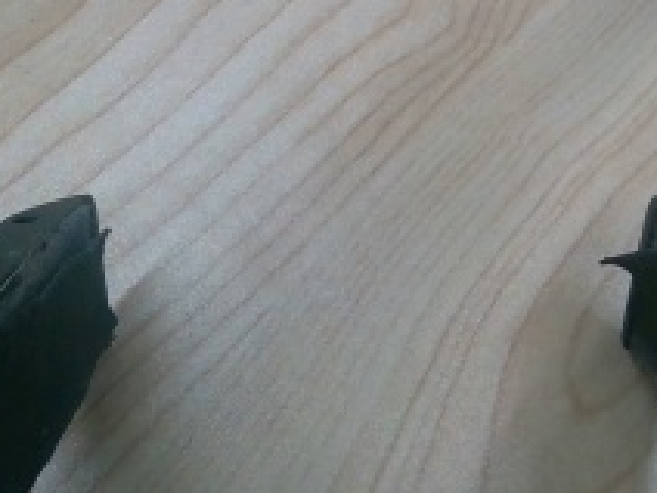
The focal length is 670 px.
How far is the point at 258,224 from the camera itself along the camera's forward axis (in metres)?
0.108

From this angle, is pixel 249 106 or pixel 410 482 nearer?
pixel 410 482

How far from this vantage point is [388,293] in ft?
0.340

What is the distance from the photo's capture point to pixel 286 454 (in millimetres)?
93

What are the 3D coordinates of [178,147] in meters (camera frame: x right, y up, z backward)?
(-0.026, 0.017, -0.114)

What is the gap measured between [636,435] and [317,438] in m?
0.045

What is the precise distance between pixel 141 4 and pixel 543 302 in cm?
9.1

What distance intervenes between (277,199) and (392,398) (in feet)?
0.120

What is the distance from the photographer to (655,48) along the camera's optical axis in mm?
125

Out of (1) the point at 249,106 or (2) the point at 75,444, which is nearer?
(2) the point at 75,444

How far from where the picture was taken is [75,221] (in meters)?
0.086

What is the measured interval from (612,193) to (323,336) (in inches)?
2.12

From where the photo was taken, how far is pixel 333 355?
0.099 meters

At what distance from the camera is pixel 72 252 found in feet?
0.277

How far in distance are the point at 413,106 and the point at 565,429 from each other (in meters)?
0.058

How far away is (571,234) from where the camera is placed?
109mm

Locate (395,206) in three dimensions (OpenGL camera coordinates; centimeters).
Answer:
(1.1, 0.7, -11.0)

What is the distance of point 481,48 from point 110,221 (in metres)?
0.073

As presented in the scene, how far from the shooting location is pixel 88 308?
0.285 feet

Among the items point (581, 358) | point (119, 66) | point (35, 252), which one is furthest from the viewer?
point (119, 66)

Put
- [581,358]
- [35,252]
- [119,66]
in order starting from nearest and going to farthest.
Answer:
[35,252]
[581,358]
[119,66]

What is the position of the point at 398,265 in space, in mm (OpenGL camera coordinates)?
(11, -3, -106)
